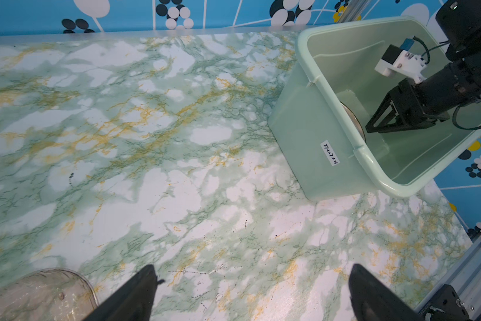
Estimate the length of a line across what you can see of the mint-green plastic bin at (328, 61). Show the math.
True size: about 25.1 cm
Edges: (322, 27), (412, 194)
Apparent size = sqrt((412 - 322)^2 + (194 - 27)^2) = 190 px
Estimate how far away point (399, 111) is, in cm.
32.7
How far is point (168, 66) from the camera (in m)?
0.42
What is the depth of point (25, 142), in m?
0.30
